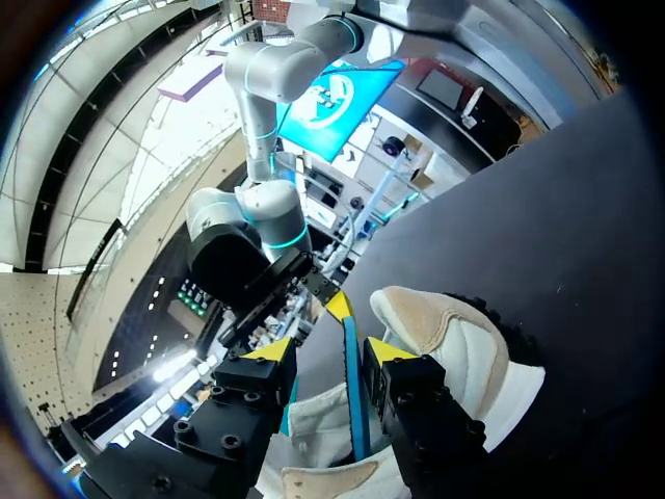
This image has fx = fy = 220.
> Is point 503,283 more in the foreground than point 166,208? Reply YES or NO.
YES
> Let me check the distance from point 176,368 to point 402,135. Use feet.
26.8 feet
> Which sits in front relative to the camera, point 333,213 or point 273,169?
Point 273,169
